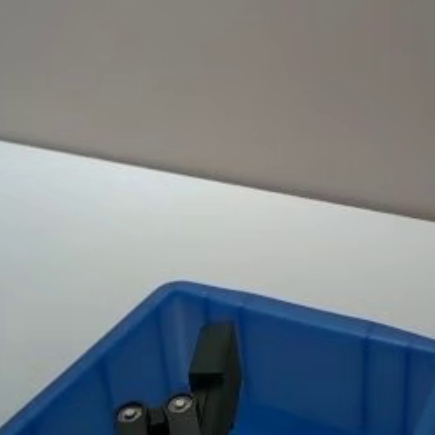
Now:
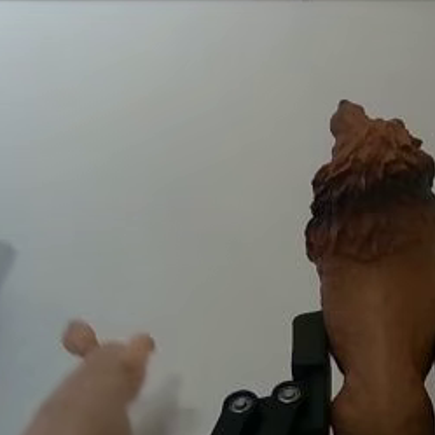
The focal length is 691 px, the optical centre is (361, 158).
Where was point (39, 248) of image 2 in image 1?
out of view
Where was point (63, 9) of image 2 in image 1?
out of view
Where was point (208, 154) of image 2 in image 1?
out of view
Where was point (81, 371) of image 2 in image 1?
out of view
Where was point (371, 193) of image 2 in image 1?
out of view
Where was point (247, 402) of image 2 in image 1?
on the gripper
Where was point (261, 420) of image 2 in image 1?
on the gripper
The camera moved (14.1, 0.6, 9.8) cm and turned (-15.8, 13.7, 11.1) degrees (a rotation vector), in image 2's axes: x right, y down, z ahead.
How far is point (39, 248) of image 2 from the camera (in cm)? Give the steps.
In image 1: out of view, so can't triangulate
Estimated depth ≈ 31.2 cm
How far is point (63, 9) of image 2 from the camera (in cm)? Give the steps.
In image 1: out of view, so can't triangulate
Estimated depth ≈ 49.5 cm
